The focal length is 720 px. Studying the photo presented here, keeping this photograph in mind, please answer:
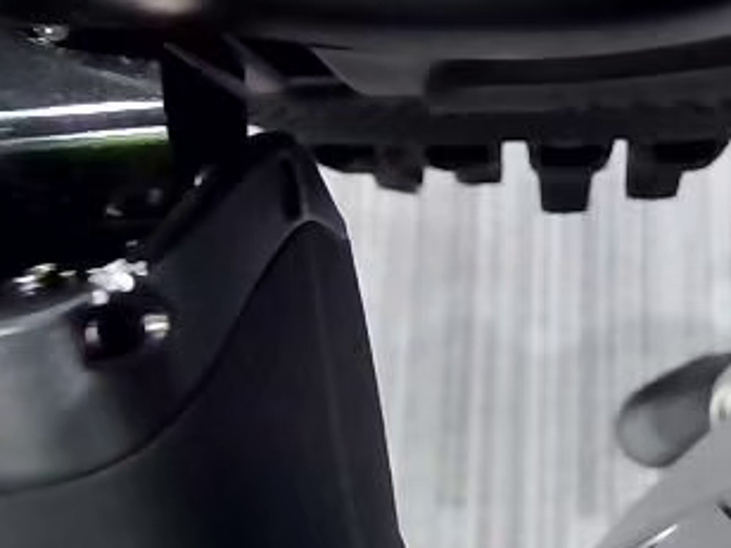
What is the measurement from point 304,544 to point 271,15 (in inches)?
1.75

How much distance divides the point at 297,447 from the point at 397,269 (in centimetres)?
53.8

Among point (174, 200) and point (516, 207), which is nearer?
point (174, 200)

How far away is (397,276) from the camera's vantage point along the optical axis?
0.60m

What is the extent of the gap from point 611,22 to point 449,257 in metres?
0.54

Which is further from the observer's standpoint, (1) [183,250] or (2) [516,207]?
(2) [516,207]

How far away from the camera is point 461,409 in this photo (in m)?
0.57

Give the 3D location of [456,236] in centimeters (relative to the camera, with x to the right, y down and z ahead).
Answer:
(7.7, -3.2, 59.4)

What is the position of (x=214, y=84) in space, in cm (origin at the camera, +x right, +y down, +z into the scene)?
(-1.3, -1.6, 6.3)

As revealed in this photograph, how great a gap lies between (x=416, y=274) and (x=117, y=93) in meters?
0.54

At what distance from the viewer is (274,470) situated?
0.199 ft

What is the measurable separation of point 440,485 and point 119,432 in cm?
54.5

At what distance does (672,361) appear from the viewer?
0.54 metres

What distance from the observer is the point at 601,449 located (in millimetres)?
543

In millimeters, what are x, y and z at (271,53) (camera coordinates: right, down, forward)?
(-8, -19, 61)

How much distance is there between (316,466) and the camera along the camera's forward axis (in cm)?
6.6

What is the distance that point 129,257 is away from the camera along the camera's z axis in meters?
0.05

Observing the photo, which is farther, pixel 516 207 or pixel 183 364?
pixel 516 207

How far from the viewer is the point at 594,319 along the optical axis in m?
0.56

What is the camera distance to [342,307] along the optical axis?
7.5 centimetres

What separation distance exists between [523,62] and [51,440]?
47 millimetres
